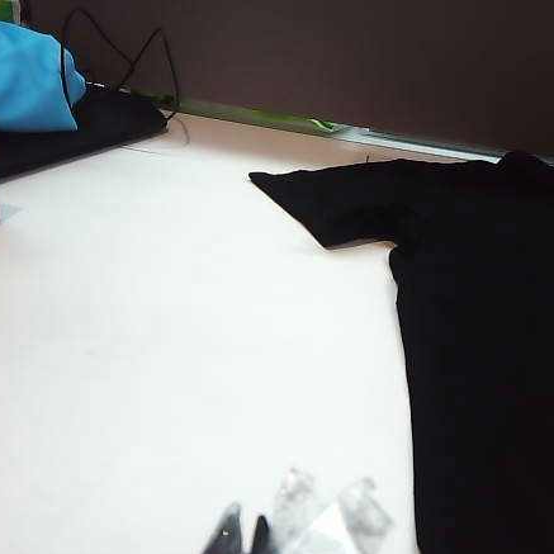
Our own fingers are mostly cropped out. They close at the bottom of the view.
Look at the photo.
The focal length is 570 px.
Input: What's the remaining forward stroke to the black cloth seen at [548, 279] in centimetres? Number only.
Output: 35.1
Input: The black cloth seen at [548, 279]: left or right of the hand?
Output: right
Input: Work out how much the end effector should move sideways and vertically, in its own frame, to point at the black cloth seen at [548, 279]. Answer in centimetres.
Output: right by 20.1, down by 12.6
